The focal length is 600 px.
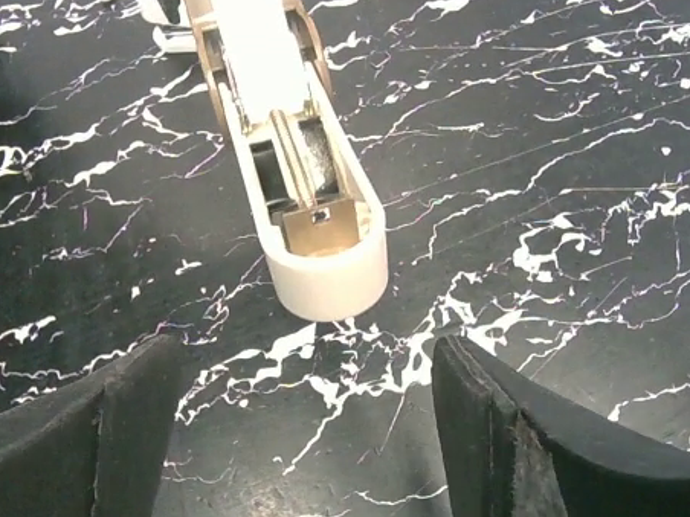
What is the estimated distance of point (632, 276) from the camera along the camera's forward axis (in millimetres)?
313

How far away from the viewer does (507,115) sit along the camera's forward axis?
14.34 inches

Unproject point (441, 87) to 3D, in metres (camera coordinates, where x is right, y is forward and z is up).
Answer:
(0.061, 0.380, 0.107)

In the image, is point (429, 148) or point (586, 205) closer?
point (586, 205)

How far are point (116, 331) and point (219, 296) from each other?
64 millimetres

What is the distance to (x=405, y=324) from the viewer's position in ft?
1.056

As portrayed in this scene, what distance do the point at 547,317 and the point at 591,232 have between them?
56mm

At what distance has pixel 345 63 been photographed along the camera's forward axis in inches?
15.76

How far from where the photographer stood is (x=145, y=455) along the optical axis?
0.118 m

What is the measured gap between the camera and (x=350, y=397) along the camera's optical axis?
311mm

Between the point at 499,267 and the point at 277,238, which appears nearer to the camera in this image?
the point at 277,238

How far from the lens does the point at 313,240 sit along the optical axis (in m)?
0.139

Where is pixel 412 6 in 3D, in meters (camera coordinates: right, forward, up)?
(0.046, 0.411, 0.170)

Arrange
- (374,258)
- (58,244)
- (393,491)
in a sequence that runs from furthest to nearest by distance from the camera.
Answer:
1. (58,244)
2. (393,491)
3. (374,258)

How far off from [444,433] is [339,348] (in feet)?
0.619

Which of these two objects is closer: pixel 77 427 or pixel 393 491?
pixel 77 427

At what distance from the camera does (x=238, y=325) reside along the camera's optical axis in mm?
337

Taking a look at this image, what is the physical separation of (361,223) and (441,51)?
0.288 m

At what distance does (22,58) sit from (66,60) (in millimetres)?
39

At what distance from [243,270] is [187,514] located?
135mm

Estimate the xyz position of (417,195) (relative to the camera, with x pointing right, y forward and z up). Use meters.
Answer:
(0.042, 0.352, 0.036)

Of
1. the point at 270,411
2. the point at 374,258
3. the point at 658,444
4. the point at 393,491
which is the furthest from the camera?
the point at 270,411

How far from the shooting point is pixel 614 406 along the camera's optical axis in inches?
11.37
